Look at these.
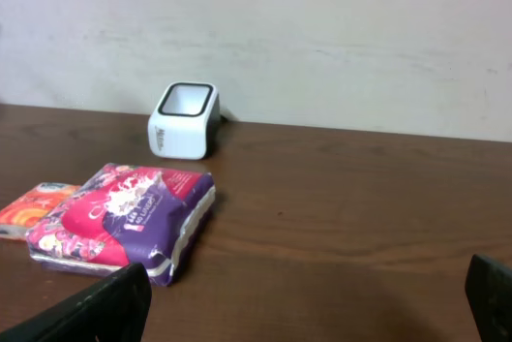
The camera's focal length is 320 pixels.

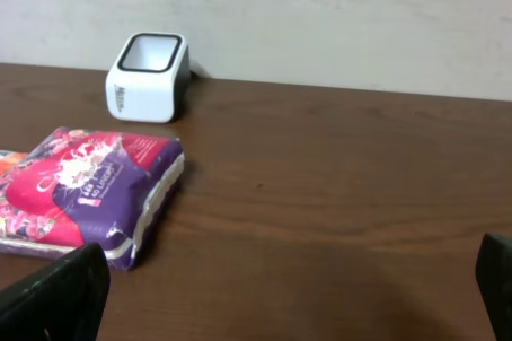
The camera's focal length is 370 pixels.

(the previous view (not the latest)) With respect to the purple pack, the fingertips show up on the right side of the frame.
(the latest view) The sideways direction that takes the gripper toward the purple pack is left.
